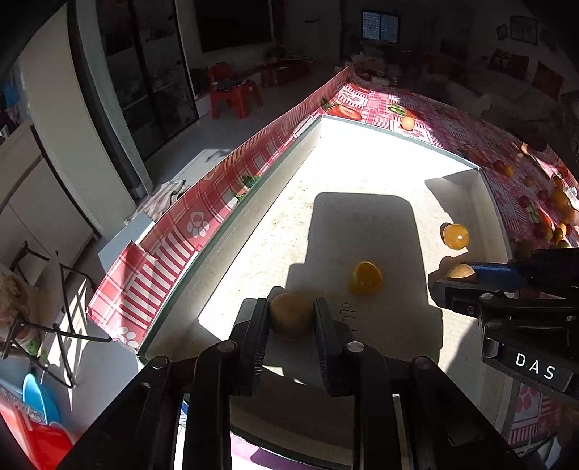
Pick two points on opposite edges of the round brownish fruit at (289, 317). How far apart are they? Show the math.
Actual size ≈ 2.4 cm
Edge pixels: (289, 337), (291, 291)
Apparent size = sqrt((291 - 289)^2 + (337 - 291)^2) = 46 px
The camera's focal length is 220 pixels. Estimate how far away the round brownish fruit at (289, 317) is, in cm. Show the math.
Depth = focal length * actual size / apparent size = 220 * 2.4 / 46 = 11.5 cm
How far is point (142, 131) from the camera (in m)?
1.207
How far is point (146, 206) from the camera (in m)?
1.056
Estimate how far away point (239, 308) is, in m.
0.131
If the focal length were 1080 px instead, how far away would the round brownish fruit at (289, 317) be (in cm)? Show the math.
Depth = focal length * actual size / apparent size = 1080 * 2.4 / 46 = 56.3 cm
